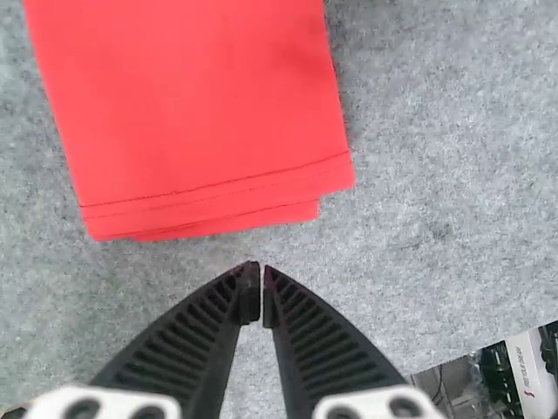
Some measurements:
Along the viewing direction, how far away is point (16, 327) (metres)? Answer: 0.251 metres
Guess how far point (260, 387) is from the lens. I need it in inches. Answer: 11.2 inches
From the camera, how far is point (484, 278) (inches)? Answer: 11.1 inches
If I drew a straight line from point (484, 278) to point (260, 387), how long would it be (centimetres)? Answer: 17.9 centimetres
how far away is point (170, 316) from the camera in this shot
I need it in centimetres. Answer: 10.1 centimetres
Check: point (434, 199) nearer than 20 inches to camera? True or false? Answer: true
